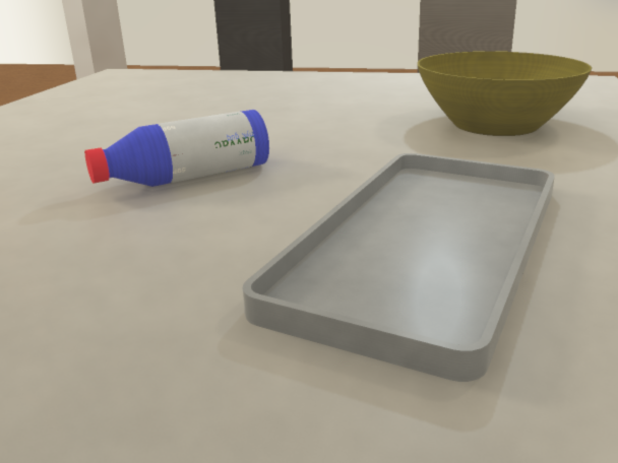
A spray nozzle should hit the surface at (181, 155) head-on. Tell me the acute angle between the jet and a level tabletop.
8 degrees
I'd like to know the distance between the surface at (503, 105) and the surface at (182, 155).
34.0 cm
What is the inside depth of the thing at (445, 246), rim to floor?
1.4 cm
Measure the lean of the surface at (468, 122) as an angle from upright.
41 degrees
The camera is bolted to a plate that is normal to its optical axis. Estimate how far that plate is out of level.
65 degrees
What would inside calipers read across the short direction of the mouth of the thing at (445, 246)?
13.5 cm
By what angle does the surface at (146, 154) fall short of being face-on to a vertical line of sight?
71 degrees
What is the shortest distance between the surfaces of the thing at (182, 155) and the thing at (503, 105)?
20.9 cm
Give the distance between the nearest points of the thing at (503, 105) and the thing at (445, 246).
11.5 cm
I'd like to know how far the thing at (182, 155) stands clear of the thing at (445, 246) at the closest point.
11.7 cm
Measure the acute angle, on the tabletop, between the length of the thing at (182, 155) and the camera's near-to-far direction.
61 degrees
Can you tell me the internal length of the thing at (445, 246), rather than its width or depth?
27.7 cm
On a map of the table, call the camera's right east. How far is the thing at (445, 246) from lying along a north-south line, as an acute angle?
29 degrees
